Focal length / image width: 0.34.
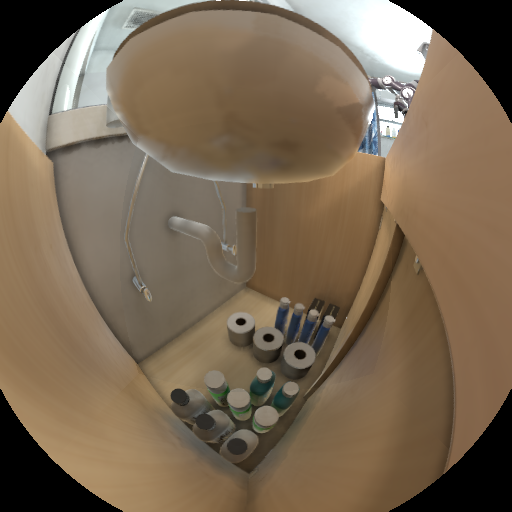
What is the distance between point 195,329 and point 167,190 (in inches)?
22.39

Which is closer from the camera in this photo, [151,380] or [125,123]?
[125,123]

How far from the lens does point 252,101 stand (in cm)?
8.0

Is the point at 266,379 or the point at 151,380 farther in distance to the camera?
the point at 151,380

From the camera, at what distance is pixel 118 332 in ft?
1.32

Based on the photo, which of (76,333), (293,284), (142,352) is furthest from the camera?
(293,284)

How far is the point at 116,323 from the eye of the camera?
39.5 centimetres

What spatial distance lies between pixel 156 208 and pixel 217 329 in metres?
0.54

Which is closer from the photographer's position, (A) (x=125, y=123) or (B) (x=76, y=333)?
(A) (x=125, y=123)

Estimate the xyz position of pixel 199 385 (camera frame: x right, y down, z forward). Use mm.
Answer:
(-193, 443, 456)

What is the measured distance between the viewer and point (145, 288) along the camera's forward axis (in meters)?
0.37

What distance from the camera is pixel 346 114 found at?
104mm

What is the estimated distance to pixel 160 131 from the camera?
0.09 meters

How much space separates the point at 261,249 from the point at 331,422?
72.5cm

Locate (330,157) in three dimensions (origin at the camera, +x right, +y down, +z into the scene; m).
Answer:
(0.079, -0.105, 0.152)

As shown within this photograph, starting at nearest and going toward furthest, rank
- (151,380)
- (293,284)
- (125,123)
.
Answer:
(125,123) → (151,380) → (293,284)

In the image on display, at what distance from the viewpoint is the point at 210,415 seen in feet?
0.78

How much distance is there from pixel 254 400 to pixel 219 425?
178 millimetres

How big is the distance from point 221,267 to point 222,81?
36.2 centimetres

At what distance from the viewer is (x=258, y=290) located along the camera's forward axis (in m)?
0.92

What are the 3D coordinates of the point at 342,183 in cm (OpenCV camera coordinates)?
(28.4, -23.8, 48.7)

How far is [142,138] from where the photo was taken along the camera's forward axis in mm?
102

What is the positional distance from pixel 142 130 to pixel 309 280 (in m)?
0.72
